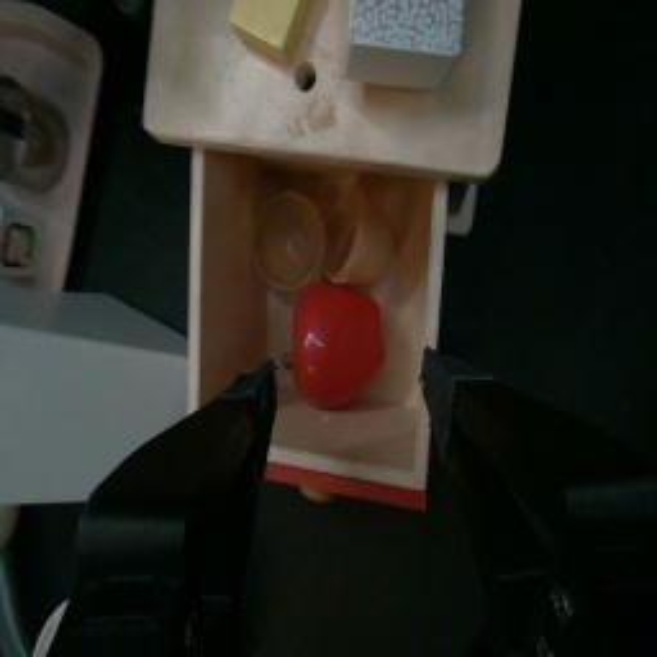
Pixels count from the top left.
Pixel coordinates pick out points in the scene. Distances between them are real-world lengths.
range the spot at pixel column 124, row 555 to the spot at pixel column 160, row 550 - 0.6 cm.
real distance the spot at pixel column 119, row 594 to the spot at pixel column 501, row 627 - 8.6 cm.
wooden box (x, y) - column 232, row 116
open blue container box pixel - Can't see any open blue container box.
